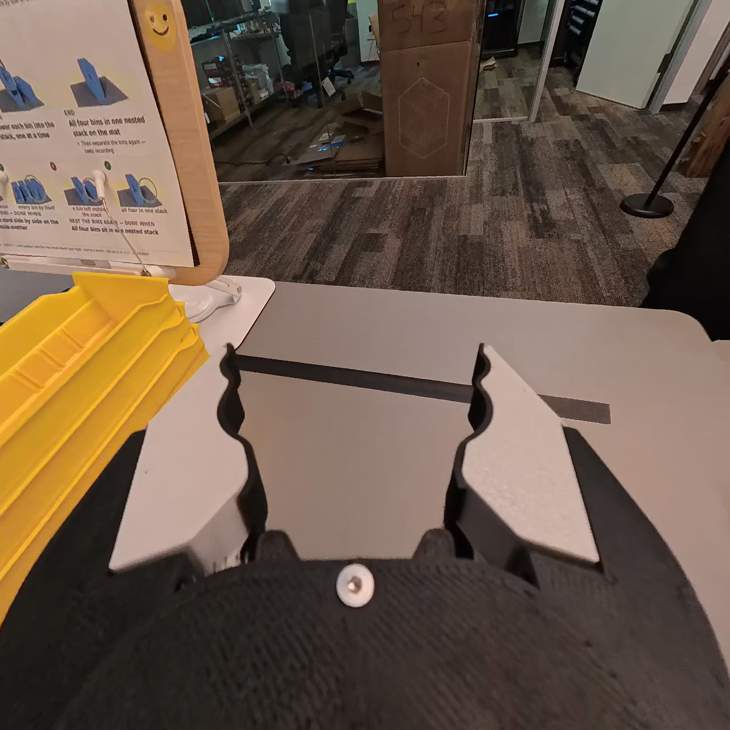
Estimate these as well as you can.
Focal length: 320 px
point-to-point distance the surface at (349, 356)–the surface at (456, 264): 1471 mm
the instruction sheet at (63, 127) z distance from camera: 266 mm
farther target (the surface at (506, 333), the surface at (265, 135)): The surface at (265, 135)
the surface at (214, 66) depth: 3343 mm
estimated depth of the surface at (349, 356): 398 mm
the surface at (456, 264)/the surface at (533, 55) farther from lens: The surface at (533, 55)
